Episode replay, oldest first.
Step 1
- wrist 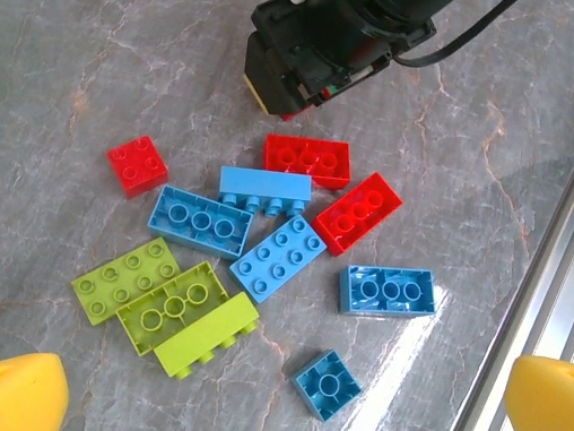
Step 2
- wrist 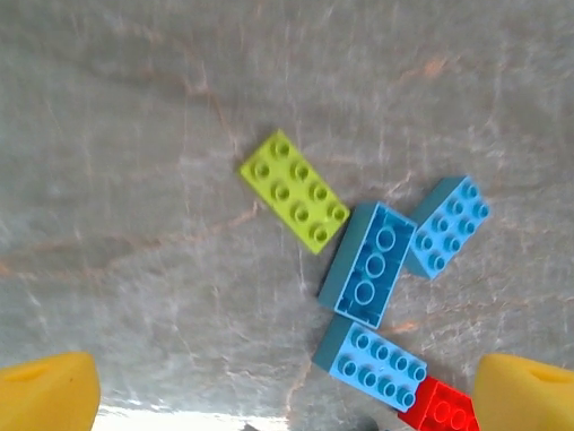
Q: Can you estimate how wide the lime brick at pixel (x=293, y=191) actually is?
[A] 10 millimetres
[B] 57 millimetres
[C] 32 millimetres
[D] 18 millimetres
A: C
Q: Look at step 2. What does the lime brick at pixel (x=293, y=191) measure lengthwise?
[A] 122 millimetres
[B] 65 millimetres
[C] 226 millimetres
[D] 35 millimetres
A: B
